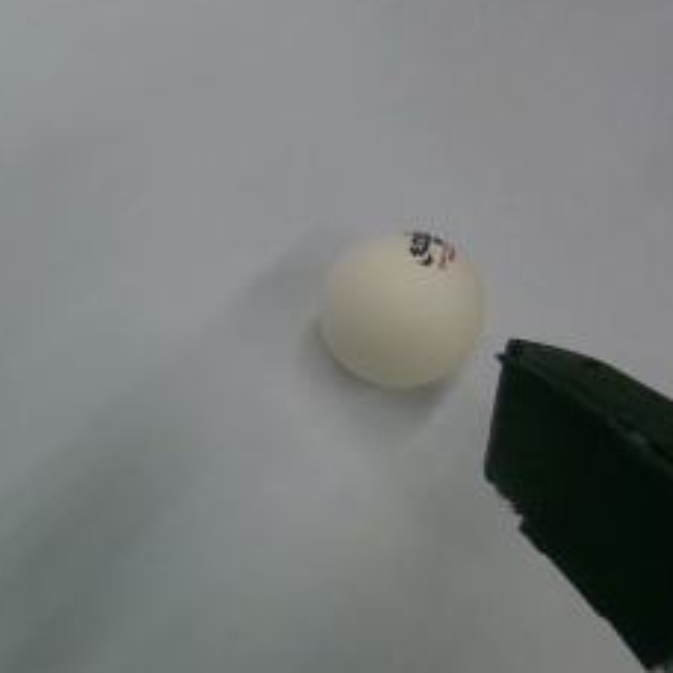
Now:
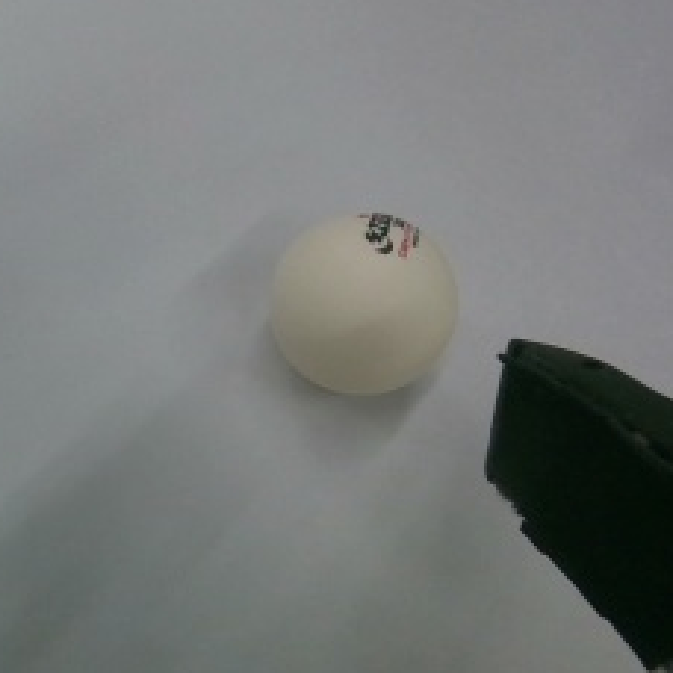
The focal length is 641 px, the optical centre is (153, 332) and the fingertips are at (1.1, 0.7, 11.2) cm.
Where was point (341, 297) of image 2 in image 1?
[387, 302]
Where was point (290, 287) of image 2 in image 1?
[338, 295]
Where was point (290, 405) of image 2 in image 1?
[327, 400]
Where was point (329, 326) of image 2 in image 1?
[374, 327]
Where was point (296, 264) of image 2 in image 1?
[345, 274]
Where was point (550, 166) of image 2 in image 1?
[566, 196]
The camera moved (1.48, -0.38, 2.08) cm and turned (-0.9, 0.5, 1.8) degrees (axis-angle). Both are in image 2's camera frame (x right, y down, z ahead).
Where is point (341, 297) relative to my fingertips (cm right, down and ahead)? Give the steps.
In image 1: (387, 302)
Lens distortion: small
Corrected for the turn = (387, 302) rotated by (0.9, -0.5, -1.8) degrees = (380, 285)
Shift in x = 380 - 341 = 39 px
Pixels from centre = 380 - 153 = 227 px
Depth = (focal length · move right - pixels from centre · move ahead) / shift = (641 · 1.48 - 227 · 2.08) / 39 = (948.68 - 472.16) / 39 = 476.52 / 39 = 12.2 cm
Right of the camera = (x - centre x) · depth / focal length = (341 - 153) · 12.2 / 641 = 3.6 cm
Down from the camera = (y - centre y) · depth / focal length = (297 - 332) · 12.2 / 641 = -0.7 cm
Offset = (right, down, depth) - fingertips = (3.6, -0.7, 12.2) - (1.1, 0.7, 11.2) = (2.5, -1.4, 1.0) cm
Is that point where the fingertips would close? maybe
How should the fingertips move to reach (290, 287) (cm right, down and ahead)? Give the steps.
In image 1: (338, 295)
Lens distortion: small
Corrected for the turn = (338, 295) rotated by (0.9, -0.5, -1.8) degrees = (331, 279)
Shift in x = 331 - 290 = 41 px
Pixels from centre = 331 - 153 = 178 px
Depth = (focal length · move right - pixels from centre · move ahead) / shift = (641 · 1.48 - 178 · 2.08) / 41 = (948.68 - 370.24) / 41 = 578.44 / 41 = 14.1 cm
Right of the camera = (x - centre x) · depth / focal length = (290 - 153) · 14.1 / 641 = 3.0 cm
Down from the camera = (y - centre y) · depth / focal length = (287 - 332) · 14.1 / 641 = -1.0 cm
Offset = (right, down, depth) - fingertips = (3.0, -1.0, 14.1) - (1.1, 0.7, 11.2) = (1.9, -1.7, 2.9) cm
Is that point where the fingertips would close? no
